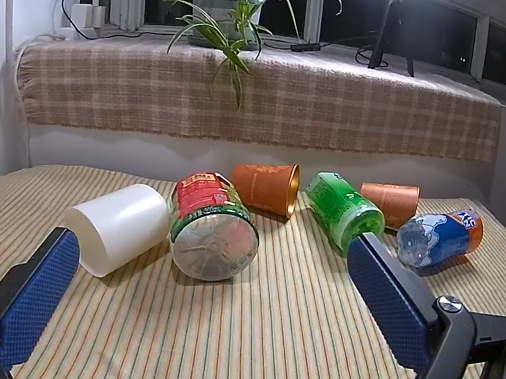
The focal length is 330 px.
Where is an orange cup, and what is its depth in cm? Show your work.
Position in the image: (263, 186)
Edge pixels: (265, 165), (265, 210)
Size in the image = 210 − 165 = 45 px
Real size ≈ 5.9 cm
Depth = focal length × real size / size in the image = 330 × 5.9 / 45 = 43.3 cm
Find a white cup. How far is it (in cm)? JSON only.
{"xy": [125, 222], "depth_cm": 29.4}
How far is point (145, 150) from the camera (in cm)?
53.4
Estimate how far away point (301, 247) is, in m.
0.369
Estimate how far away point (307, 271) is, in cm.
32.9
